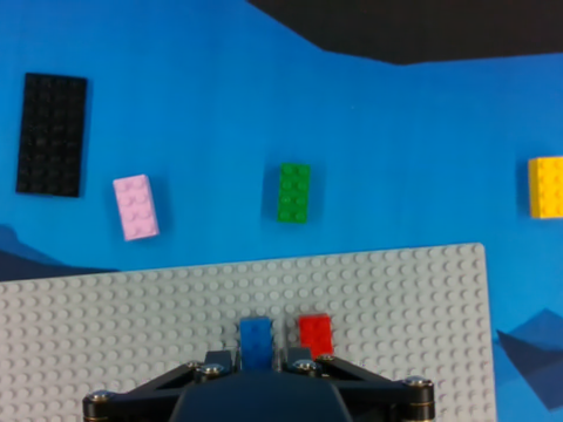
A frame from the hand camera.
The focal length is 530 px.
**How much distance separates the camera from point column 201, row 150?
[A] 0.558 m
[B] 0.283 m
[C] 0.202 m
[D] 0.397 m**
[B]

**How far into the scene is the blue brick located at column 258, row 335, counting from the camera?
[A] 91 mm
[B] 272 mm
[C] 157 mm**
[B]

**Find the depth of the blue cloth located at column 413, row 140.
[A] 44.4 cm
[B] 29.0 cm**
[B]

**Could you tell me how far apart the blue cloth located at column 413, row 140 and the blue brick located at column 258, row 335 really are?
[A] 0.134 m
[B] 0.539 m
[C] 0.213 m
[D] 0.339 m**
[A]

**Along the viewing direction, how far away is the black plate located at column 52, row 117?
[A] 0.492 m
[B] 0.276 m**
[B]

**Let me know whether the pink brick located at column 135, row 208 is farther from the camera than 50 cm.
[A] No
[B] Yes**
[A]

